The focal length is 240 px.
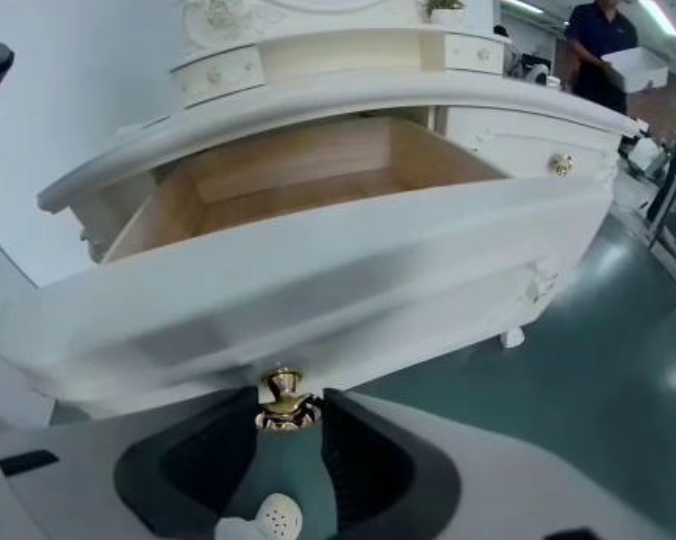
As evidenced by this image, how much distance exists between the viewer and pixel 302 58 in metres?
0.385

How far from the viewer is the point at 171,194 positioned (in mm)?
194

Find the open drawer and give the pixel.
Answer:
(309, 280)

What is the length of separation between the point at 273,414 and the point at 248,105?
214 mm

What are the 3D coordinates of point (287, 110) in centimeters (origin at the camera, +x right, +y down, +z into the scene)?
(-3.8, -13.3, 17.0)

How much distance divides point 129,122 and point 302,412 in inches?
29.29

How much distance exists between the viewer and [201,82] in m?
0.316

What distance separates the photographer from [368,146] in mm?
284

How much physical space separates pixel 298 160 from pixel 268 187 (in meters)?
0.052

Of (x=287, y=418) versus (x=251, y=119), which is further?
(x=251, y=119)

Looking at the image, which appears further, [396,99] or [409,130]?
[409,130]

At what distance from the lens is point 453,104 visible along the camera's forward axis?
0.209 metres

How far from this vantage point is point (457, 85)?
19.3cm

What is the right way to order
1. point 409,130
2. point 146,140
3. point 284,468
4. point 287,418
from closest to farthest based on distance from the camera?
point 287,418 → point 146,140 → point 409,130 → point 284,468

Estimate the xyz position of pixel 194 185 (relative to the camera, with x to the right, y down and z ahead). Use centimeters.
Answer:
(-17.9, -11.0, 25.5)

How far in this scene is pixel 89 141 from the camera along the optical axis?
0.375 meters

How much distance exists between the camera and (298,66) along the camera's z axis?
0.393 meters

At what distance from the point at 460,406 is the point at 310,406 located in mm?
728

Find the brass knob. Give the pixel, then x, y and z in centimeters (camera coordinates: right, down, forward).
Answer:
[284,392], at (-2.3, 5.6, 9.9)
